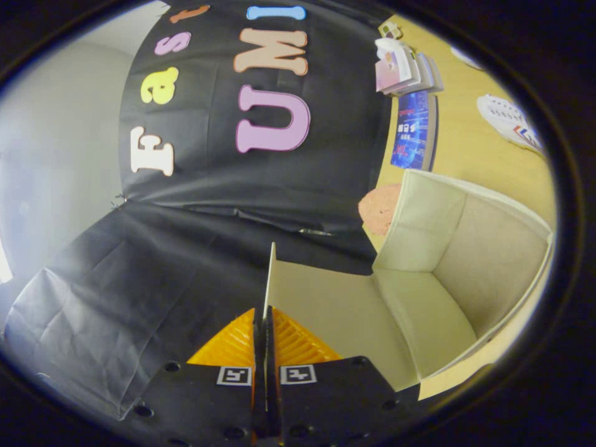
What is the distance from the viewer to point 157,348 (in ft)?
1.331

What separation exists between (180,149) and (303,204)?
662 millimetres

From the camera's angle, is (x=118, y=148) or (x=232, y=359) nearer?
(x=232, y=359)

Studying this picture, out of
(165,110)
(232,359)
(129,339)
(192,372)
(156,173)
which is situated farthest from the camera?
(156,173)

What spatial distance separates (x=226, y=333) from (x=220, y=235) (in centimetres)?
78.6

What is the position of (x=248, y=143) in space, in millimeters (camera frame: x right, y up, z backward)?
(-203, 403, -803)

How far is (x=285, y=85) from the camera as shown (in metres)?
0.666

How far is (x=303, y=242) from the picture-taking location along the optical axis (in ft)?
2.865

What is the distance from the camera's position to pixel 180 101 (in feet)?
2.195

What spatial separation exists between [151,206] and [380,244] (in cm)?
111.8

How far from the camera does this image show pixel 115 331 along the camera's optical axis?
0.375m

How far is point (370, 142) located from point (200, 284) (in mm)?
952

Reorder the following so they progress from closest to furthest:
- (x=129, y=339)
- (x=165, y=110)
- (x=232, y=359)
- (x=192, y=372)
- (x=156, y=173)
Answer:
1. (x=192, y=372)
2. (x=232, y=359)
3. (x=129, y=339)
4. (x=165, y=110)
5. (x=156, y=173)

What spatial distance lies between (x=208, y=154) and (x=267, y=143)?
27.7 centimetres

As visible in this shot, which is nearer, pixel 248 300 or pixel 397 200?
pixel 397 200

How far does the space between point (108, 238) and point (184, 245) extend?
45.8 centimetres

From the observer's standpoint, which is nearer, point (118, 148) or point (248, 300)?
point (248, 300)

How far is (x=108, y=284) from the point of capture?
1.661ft

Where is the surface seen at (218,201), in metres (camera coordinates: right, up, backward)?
(-0.381, 0.126, -0.927)

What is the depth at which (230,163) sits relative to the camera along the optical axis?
0.847 meters

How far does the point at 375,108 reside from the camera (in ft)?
2.319

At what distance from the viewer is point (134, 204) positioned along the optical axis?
0.897m

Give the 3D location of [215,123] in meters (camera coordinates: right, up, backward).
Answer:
(-0.339, 0.516, -0.746)
